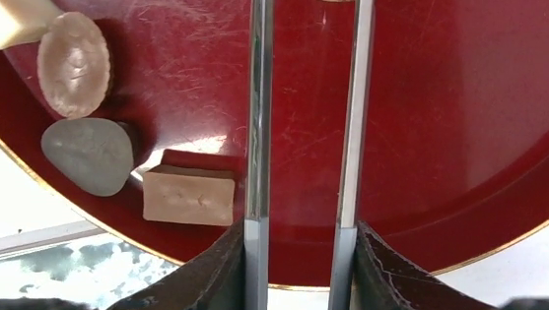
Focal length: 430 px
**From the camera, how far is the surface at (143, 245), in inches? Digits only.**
6.8

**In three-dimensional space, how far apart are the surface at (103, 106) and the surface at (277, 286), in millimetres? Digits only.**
103

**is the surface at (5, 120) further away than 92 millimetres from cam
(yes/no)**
yes

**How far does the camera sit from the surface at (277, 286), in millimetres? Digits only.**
178

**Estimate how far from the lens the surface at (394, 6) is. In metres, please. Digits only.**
0.167

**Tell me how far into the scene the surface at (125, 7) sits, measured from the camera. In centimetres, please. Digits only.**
16.9

